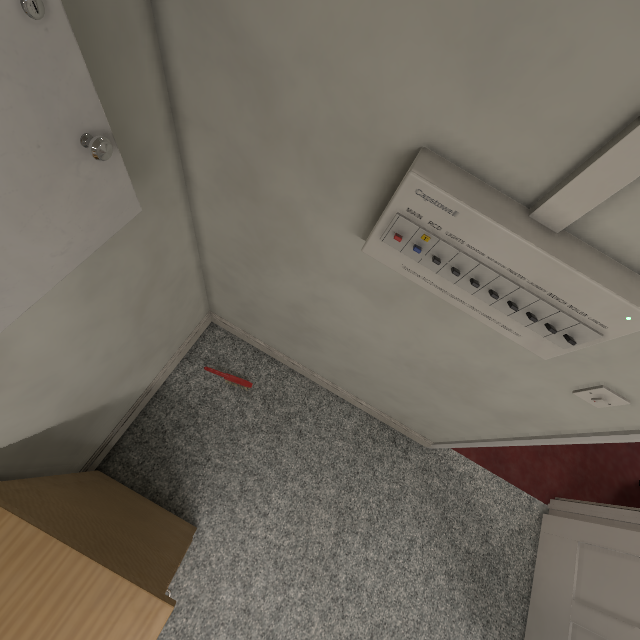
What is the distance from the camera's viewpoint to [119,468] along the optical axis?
151.4cm

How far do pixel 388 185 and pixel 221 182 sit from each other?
49.4cm

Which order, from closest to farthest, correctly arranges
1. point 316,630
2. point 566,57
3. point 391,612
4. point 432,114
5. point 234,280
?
point 566,57, point 432,114, point 234,280, point 316,630, point 391,612

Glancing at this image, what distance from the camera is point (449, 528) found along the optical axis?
69.63 inches

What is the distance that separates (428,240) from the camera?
593 millimetres

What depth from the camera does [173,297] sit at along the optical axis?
4.283 feet

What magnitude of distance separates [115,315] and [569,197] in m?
1.18

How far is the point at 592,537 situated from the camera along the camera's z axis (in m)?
1.62

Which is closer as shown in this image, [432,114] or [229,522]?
[432,114]

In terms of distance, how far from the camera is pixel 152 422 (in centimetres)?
162.2

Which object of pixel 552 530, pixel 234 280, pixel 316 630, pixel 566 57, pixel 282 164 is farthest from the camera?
pixel 552 530

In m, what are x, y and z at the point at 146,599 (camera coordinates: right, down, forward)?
(-0.398, 0.641, 0.715)

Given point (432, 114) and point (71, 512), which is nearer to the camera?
point (432, 114)

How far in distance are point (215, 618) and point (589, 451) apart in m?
2.52

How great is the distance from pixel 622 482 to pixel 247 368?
2.68 m

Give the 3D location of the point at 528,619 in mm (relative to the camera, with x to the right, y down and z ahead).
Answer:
(1118, 1606, 1670)

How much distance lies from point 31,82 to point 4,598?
0.98 m

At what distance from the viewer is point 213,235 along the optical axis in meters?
1.13

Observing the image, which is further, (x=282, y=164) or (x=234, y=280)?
(x=234, y=280)

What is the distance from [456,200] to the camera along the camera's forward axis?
1.701ft

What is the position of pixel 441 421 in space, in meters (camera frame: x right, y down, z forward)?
(0.593, 0.495, 1.520)

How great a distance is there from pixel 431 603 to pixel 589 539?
2.923 feet

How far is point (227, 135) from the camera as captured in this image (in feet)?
2.43
